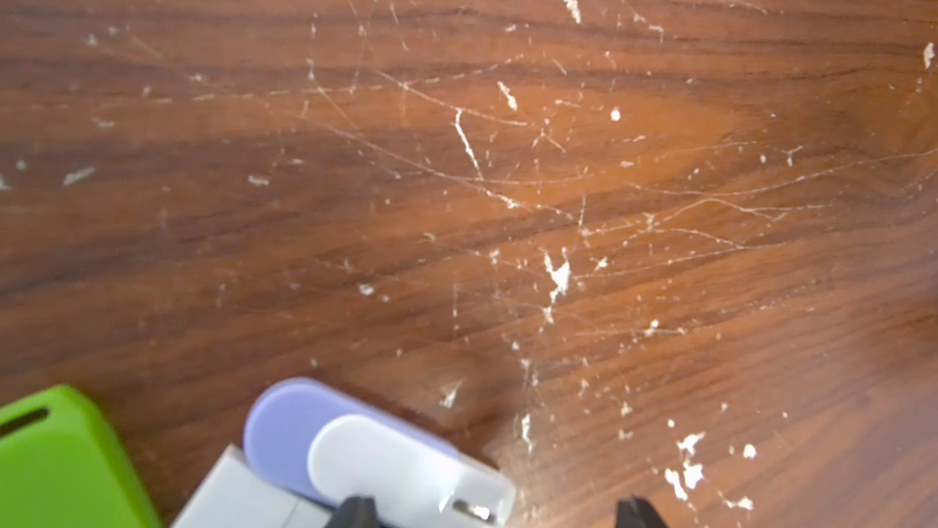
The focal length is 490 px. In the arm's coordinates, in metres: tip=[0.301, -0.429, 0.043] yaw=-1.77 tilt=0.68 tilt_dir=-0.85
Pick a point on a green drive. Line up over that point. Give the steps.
Green drive: at (57, 514)
Going straight down, the gripper lands at: (473, 472)
Offset right in the picture ≈ -0.071 m
Offset up in the picture ≈ 0.006 m, ignoring height (the point only appears below the landing spot because of the viewpoint)
Picture right, in the arm's axes = (cos(yaw), sin(yaw)) = (cos(-1.77), sin(-1.77)) = (-0.198, -0.980)
Picture up, in the arm's axes = (-sin(yaw), cos(yaw)) = (0.980, -0.198)
Move = offset right × picture right + offset up × picture up = -0.071 × (-0.198, -0.980) + 0.006 × (0.980, -0.198) = (0.020, 0.068) m
Goal = tip + move = (0.301, -0.429) + (0.020, 0.068) = (0.321, -0.361) m
Length of the move = √(0.020² + 0.068²) = 0.071 m
Already lined up (within 0.02 m)? 0.071 ≥ 0.02, so no
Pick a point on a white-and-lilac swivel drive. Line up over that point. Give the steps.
White-and-lilac swivel drive: at (389, 468)
Going straight down, the gripper lands at: (473, 472)
Offset right in the picture ≈ -0.018 m
Offset up in the picture ≈ 0.003 m
Picture right, in the arm's axes = (cos(yaw), sin(yaw)) = (cos(-1.77), sin(-1.77)) = (-0.198, -0.980)
Picture up, in the arm's axes = (-sin(yaw), cos(yaw)) = (0.980, -0.198)
Move = offset right × picture right + offset up × picture up = -0.018 × (-0.198, -0.980) + 0.003 × (0.980, -0.198) = (0.007, 0.017) m
Goal = tip + move = (0.301, -0.429) + (0.007, 0.017) = (0.308, -0.412) m
Length of the move = √(0.007² + 0.017²) = 0.018 m
Already lined up (within 0.02 m)? 0.018 < 0.02, so yes
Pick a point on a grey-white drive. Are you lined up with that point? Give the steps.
Grey-white drive: at (245, 525)
Going straight down, the gripper lands at: (473, 472)
Offset right in the picture ≈ -0.044 m
Offset up in the picture ≈ -0.002 m
Picture right, in the arm's axes = (cos(yaw), sin(yaw)) = (cos(-1.77), sin(-1.77)) = (-0.198, -0.980)
Picture up, in the arm's axes = (-sin(yaw), cos(yaw)) = (0.980, -0.198)
Move = offset right × picture right + offset up × picture up = -0.044 × (-0.198, -0.980) + (-0.002) × (0.980, -0.198) = (0.007, 0.044) m
Goal = tip + move = (0.301, -0.429) + (0.007, 0.044) = (0.308, -0.385) m
Length of the move = √(0.007² + 0.044²) = 0.045 m
Lined up (within 0.02 m)? 0.045 ≥ 0.02, so no
